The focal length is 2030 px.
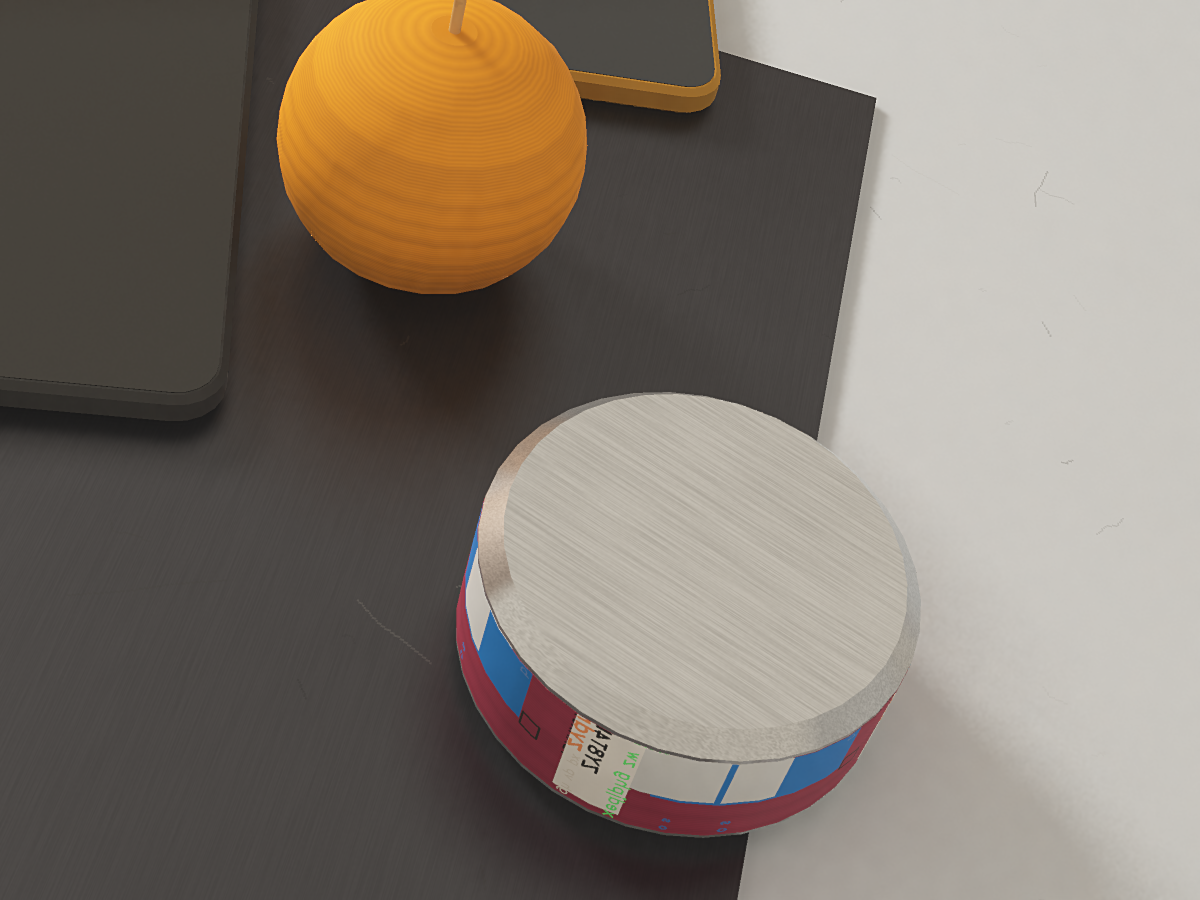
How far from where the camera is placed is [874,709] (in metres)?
0.365

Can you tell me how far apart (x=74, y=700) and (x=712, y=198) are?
0.671 ft

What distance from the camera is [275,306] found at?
44.1 centimetres

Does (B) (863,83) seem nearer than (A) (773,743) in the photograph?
No

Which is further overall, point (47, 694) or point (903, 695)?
point (903, 695)

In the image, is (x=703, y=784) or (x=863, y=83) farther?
(x=863, y=83)

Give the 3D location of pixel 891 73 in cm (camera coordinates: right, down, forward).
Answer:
(7.8, -10.1, 54.4)

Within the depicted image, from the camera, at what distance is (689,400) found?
40.0cm

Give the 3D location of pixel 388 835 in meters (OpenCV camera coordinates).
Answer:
(-0.038, 0.069, 0.364)

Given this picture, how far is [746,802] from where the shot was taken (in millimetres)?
365

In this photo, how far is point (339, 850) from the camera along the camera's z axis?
1.182 ft

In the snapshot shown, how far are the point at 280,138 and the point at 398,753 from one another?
0.448 feet

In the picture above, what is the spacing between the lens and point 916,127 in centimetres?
53.1

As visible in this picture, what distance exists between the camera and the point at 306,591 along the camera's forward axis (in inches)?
15.53

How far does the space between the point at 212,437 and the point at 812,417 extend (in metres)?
0.132

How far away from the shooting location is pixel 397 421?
427mm

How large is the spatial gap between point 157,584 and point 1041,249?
0.796 ft

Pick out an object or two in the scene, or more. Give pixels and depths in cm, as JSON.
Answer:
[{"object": "can", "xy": [684, 613], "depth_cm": 36.6}]
